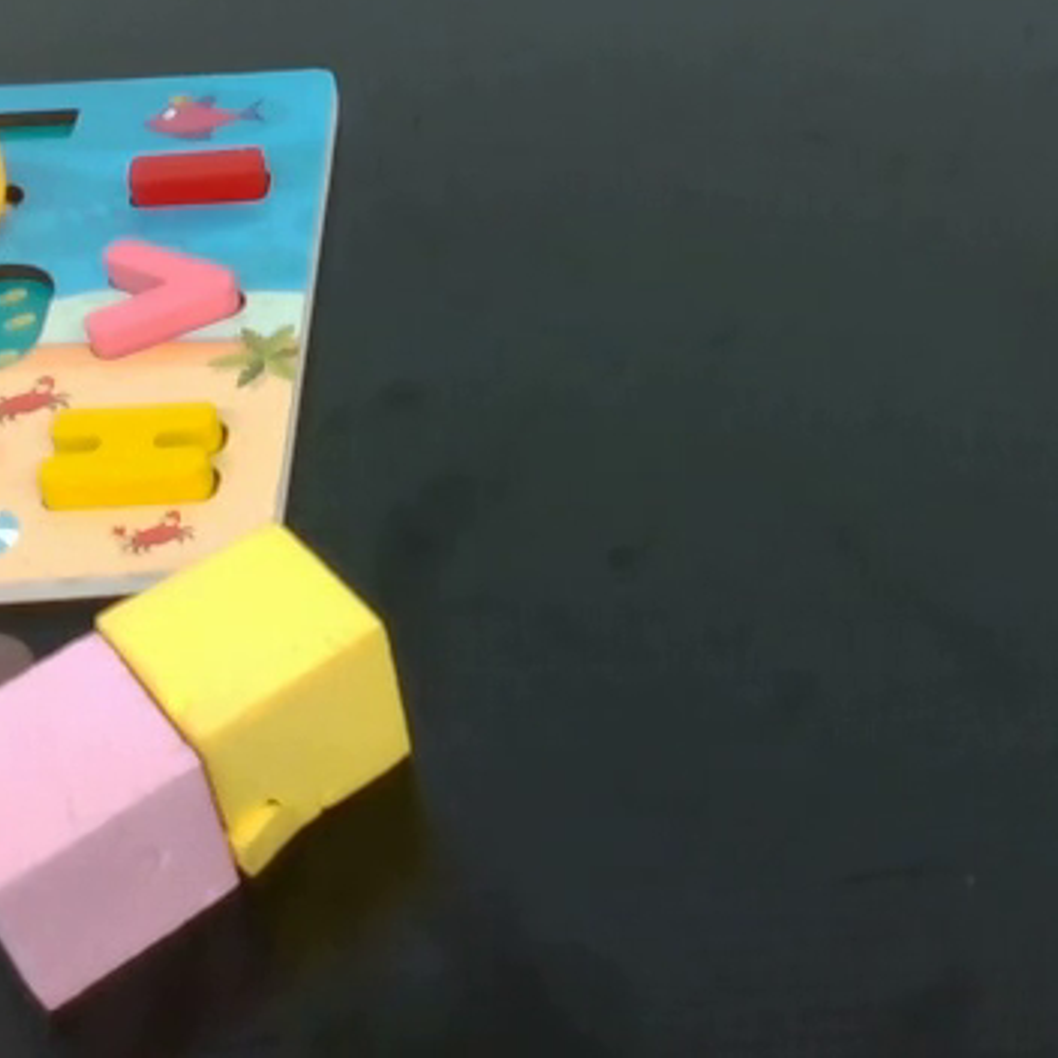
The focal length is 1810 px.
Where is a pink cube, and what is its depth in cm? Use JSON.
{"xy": [79, 816], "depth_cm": 27.2}
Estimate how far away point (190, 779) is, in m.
0.282
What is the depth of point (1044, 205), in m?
0.422
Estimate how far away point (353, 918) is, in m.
0.302
